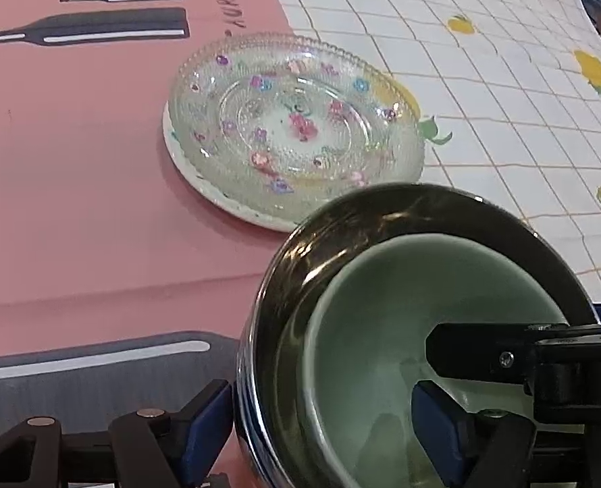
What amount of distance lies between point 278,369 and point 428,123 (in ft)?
0.88

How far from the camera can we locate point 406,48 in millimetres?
394

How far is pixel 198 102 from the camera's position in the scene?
0.26 meters

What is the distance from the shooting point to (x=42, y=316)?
201mm

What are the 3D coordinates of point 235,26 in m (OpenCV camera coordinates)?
(-0.049, -0.162, 0.350)

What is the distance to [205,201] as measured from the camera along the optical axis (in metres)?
0.26

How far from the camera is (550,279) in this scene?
155mm

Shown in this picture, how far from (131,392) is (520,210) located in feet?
0.88

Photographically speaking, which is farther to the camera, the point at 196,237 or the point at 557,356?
the point at 196,237

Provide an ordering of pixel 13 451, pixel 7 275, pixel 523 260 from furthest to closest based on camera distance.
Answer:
1. pixel 7 275
2. pixel 523 260
3. pixel 13 451

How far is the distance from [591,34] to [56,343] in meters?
0.74

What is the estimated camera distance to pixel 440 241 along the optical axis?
147 millimetres

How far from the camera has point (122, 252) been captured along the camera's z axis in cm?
22.9

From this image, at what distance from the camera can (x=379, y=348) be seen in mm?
147

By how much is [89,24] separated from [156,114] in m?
0.11

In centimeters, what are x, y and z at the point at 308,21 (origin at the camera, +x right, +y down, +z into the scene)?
(0.5, -18.0, 37.9)

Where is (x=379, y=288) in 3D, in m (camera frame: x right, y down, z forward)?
(0.023, 0.013, 0.145)

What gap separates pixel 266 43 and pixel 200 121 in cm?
8.3

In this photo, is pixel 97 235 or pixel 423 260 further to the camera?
pixel 97 235

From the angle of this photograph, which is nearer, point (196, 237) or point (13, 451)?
point (13, 451)

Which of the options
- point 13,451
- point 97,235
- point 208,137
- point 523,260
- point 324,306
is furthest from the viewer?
point 208,137

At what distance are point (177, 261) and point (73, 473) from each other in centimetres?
15.4

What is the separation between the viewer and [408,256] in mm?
146
